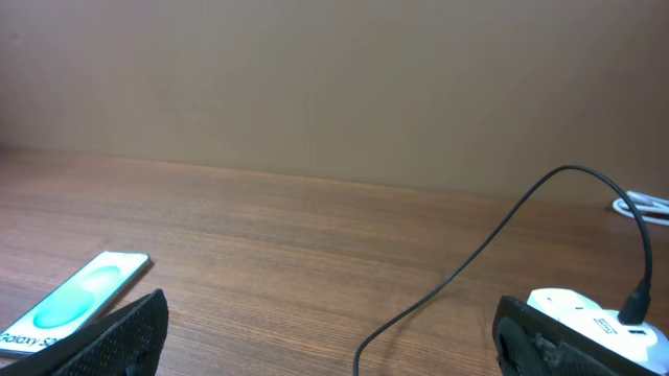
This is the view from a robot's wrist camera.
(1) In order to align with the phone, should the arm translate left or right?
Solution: Left
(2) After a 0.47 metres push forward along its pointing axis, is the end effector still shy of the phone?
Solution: No
